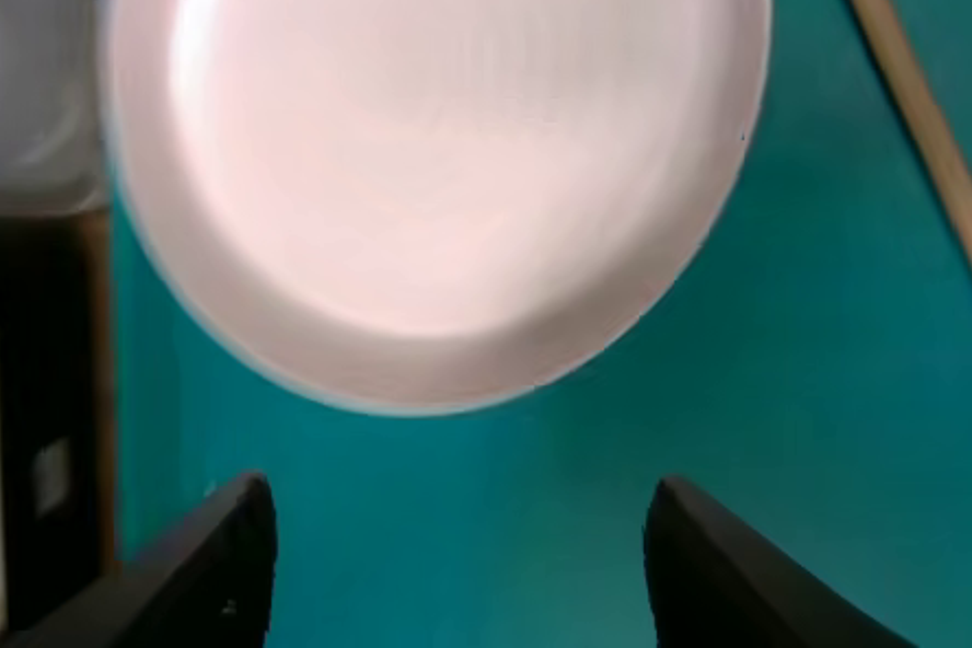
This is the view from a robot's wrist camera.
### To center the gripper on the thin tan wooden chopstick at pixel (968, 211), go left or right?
right

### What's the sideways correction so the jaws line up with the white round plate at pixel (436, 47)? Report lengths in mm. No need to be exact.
left by 7 millimeters

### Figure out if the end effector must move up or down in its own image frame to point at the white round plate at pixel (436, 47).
up

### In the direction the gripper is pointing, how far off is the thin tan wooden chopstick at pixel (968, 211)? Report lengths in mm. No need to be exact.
76 millimeters

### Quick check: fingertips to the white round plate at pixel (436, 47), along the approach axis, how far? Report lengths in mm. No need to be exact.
137 millimeters

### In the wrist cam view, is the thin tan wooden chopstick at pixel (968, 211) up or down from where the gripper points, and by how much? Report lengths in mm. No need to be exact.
up by 14 millimeters

